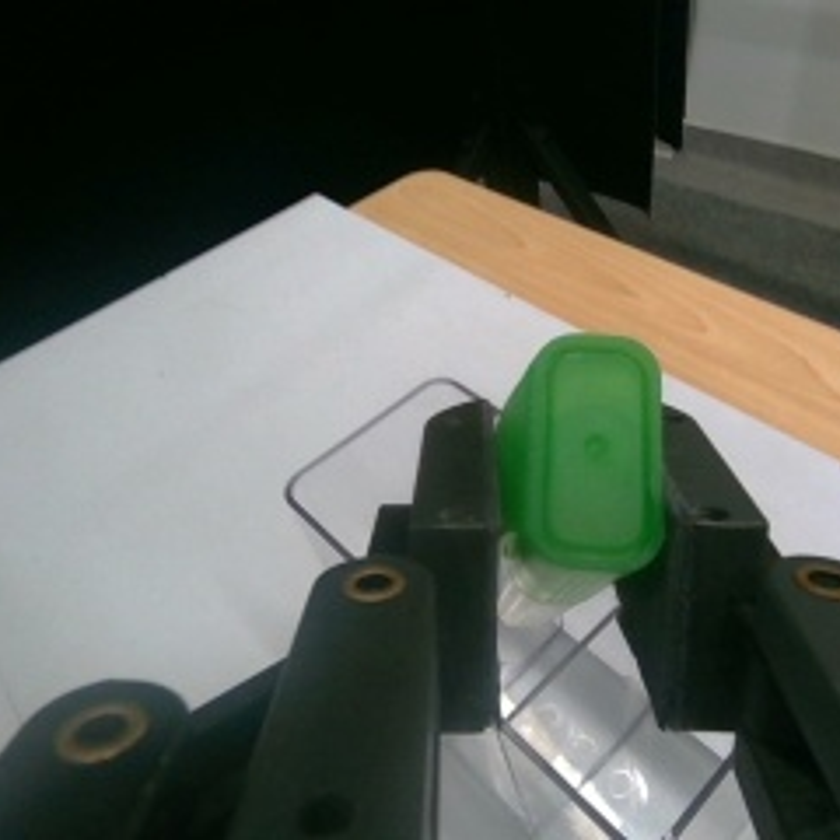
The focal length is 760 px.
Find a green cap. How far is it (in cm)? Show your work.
Location: (589, 456)
Edge pixels: (581, 334), (581, 572)
Size in the image = 572 - 334 = 238 px
Physical size ≈ 2.8 cm
Distance = focal length · physical size / size in the image = 760 · 2.8 / 238 = 8.9 cm
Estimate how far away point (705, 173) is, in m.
1.87
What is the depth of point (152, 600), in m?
0.31
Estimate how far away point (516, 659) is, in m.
0.20
